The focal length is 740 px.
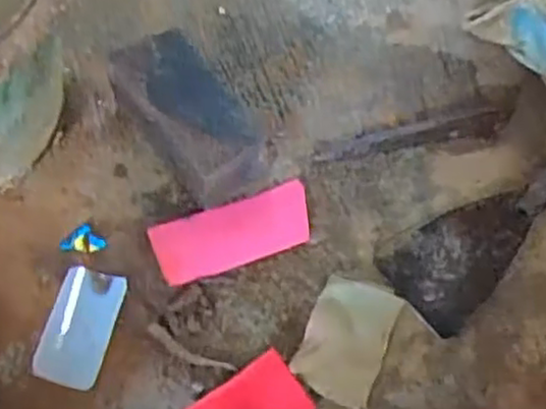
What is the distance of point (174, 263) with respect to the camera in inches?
19.31

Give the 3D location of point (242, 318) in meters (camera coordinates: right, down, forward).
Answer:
(-0.019, 0.074, 0.478)

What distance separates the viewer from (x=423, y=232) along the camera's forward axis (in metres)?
0.499

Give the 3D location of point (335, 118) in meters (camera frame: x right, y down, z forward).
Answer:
(0.046, -0.063, 0.550)

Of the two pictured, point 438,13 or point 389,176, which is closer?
point 389,176

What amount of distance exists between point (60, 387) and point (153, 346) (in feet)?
0.202

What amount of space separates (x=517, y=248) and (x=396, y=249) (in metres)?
0.079

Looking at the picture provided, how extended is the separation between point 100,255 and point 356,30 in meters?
0.271

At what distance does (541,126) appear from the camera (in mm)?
554

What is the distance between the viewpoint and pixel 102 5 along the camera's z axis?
0.608m

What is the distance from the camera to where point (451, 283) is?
19.40 inches

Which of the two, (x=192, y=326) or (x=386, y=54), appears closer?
(x=192, y=326)

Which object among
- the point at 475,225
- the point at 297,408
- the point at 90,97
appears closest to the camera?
the point at 297,408

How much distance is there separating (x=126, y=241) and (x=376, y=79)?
8.85 inches

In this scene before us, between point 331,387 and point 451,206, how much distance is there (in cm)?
15.8

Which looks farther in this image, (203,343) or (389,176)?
(389,176)

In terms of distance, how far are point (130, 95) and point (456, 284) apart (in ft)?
0.829

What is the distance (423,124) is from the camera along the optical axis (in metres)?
0.545

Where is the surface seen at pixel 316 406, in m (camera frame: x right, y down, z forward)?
(0.026, 0.123, 0.452)

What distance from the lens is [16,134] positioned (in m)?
0.467

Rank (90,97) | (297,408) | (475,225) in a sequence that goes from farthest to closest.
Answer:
(90,97) > (475,225) > (297,408)

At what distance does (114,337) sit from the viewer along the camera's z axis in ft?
1.541

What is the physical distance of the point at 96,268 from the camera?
1.623 ft
